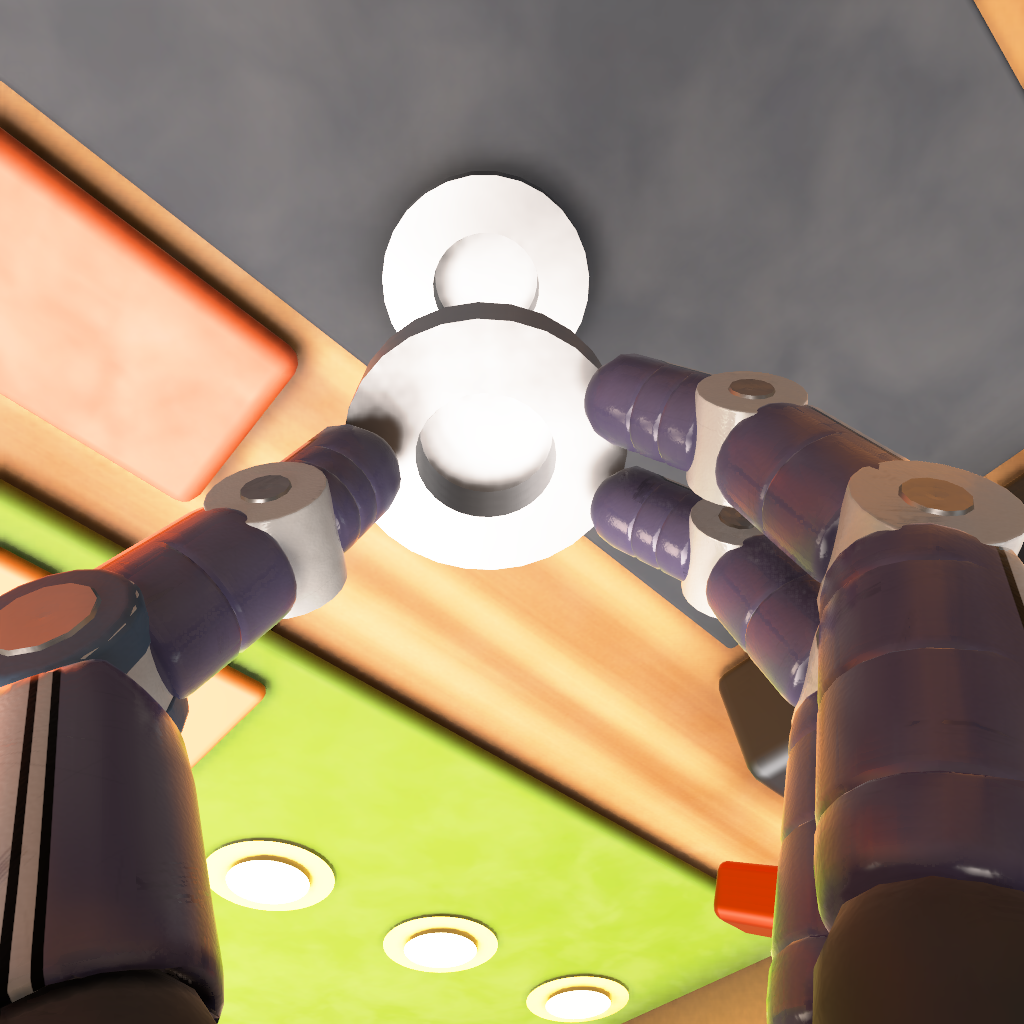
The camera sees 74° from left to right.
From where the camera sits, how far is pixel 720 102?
19.9 centimetres

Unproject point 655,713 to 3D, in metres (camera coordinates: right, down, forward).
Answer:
(0.075, 0.105, 0.353)

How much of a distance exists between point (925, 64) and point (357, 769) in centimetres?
36.4

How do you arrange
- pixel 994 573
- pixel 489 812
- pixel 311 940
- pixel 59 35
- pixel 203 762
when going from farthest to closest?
pixel 311 940 > pixel 489 812 > pixel 203 762 > pixel 59 35 > pixel 994 573

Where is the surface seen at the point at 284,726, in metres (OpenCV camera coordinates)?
(-0.111, 0.105, 0.330)

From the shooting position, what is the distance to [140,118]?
0.197 m

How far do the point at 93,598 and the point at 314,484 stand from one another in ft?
0.112

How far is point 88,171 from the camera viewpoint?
210mm

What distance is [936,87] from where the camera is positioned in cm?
19.8

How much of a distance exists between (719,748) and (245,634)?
1.095 ft

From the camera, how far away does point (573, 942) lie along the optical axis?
1.496ft

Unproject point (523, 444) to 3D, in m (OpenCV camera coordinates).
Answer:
(0.002, -0.014, 0.144)

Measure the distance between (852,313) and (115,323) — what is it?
24.7 centimetres

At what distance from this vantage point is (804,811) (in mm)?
73

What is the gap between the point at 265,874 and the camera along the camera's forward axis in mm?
392

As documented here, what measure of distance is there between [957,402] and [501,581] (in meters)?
0.193

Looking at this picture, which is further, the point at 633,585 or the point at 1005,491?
the point at 633,585

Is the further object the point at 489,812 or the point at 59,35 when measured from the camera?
the point at 489,812

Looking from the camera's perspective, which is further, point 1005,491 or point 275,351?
point 275,351

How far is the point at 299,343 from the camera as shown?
24.1cm

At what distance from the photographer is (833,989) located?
0.041m

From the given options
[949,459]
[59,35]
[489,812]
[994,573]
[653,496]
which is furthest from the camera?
[489,812]

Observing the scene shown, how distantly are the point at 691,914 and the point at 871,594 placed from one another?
461mm
